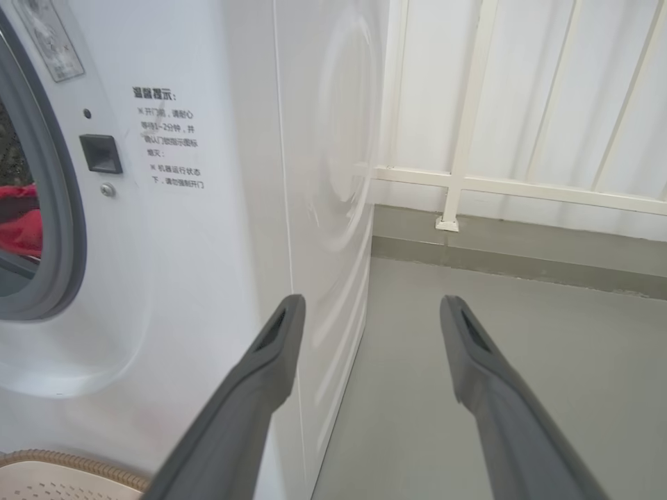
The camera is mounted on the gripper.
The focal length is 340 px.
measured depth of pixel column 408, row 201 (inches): 48.5
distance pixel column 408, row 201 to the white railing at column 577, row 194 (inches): 21.2
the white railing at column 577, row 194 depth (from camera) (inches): 39.7
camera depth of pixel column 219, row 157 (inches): 7.1
